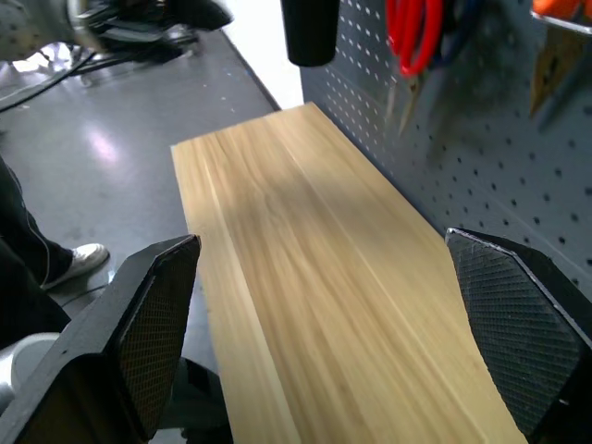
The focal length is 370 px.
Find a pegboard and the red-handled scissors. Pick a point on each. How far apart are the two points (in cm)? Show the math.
Pegboard: pixel (482, 166), depth ≈ 33.2 cm
Red-handled scissors: pixel (405, 14), depth ≈ 28.3 cm
Offset in the image plane ≈ 14.1 cm
Depth offset = 33.2 − 28.3 = 4.9 cm
Distance = √(offset in the image plane² + depth offset²) = √(14.1² + 4.9²) = 14.9 cm
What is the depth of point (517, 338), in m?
0.072
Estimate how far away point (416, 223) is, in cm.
44.9
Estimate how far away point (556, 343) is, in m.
0.062
